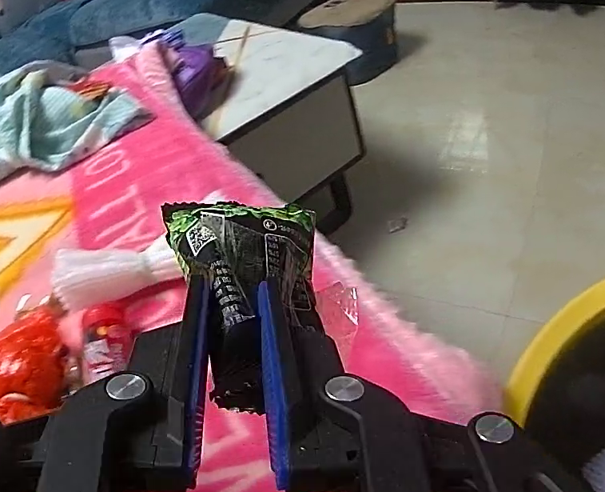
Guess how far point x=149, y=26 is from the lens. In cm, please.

166.7

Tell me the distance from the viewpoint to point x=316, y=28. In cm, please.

152.3

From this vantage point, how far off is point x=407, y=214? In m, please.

1.139

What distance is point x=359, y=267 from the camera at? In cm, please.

106.3

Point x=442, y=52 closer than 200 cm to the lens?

Yes

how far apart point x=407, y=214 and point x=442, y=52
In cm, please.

85.6

